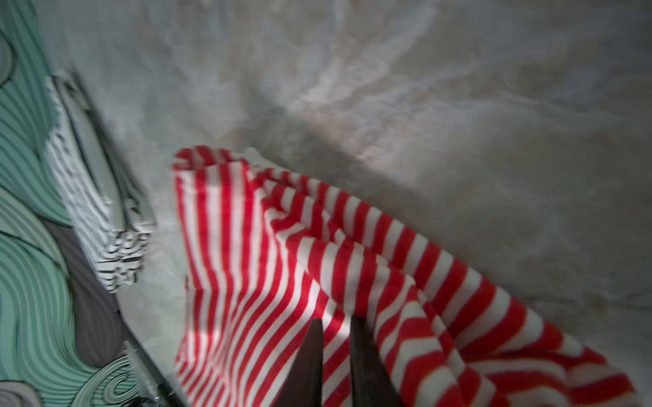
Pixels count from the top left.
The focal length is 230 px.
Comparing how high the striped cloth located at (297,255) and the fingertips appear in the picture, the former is higher.
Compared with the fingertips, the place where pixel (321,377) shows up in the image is lower.
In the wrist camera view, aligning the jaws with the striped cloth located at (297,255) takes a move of 0.014 m left and 0.024 m up.
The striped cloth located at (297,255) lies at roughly 0.099 m from the camera.
